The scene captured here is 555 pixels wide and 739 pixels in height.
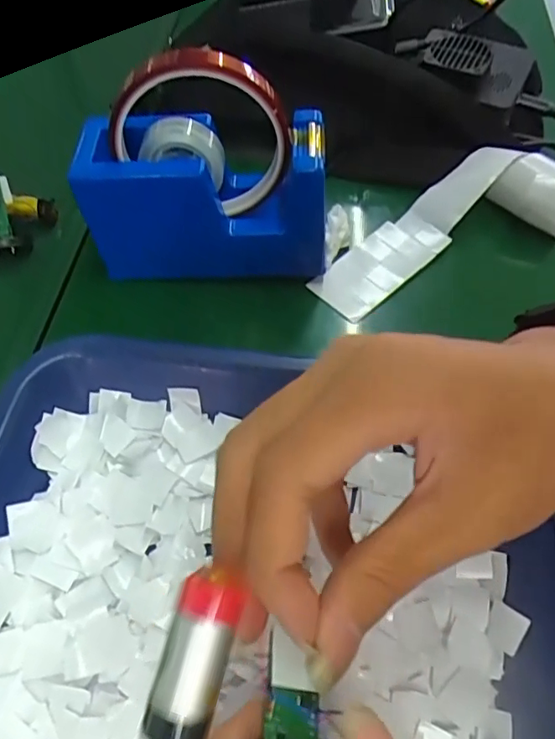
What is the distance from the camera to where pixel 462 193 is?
1.136 feet

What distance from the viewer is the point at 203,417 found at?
26.7 cm

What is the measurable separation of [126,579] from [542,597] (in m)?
0.17

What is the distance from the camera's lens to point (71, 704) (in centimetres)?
19.9

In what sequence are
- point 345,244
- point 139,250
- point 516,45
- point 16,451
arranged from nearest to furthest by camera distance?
1. point 16,451
2. point 139,250
3. point 345,244
4. point 516,45

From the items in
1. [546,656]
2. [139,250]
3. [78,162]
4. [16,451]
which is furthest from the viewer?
[139,250]

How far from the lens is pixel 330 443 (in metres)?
0.14

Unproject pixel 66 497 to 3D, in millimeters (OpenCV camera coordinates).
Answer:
(-93, 57, 240)

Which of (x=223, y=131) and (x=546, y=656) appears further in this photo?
(x=223, y=131)

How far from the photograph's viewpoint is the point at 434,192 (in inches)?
13.88

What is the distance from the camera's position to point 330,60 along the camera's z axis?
0.36 metres

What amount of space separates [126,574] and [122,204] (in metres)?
0.18

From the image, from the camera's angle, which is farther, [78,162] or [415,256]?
[415,256]

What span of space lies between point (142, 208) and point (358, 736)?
0.825 ft

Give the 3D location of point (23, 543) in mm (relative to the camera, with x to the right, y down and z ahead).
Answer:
(-108, 74, 230)

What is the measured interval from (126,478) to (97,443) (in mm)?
22

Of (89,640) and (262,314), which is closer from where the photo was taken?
(89,640)

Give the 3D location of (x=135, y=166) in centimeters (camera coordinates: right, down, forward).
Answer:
(-7.1, -10.1, 26.9)

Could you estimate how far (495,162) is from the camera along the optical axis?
1.144ft

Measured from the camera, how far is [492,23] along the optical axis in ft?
1.26

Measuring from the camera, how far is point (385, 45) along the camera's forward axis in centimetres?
35.4

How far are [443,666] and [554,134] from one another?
1.150ft

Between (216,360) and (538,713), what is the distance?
19.2cm
